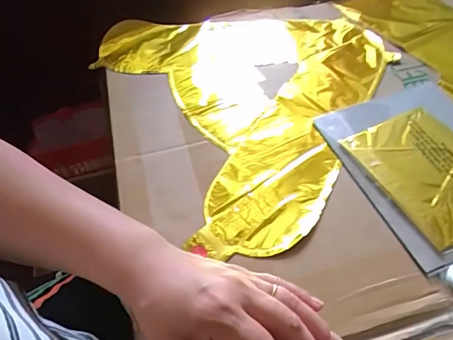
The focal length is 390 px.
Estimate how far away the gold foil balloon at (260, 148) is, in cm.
49.8
